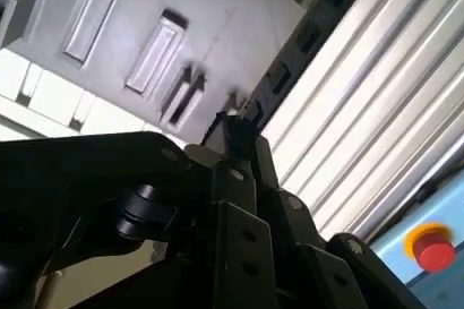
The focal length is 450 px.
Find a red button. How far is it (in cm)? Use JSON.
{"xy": [435, 254], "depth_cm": 33.3}
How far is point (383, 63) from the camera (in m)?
0.31
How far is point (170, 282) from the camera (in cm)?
8.2
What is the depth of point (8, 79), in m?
0.31
